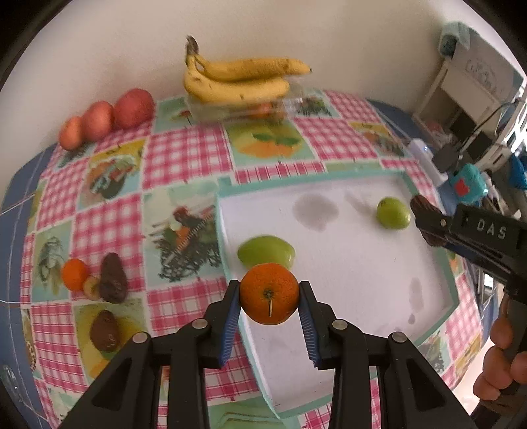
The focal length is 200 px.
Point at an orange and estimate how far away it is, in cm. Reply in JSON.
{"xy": [269, 292], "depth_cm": 10.0}
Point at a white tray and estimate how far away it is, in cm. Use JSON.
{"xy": [377, 276], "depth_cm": 21.4}
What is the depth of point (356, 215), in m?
0.245
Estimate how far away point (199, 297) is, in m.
0.187
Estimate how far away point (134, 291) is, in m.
0.177
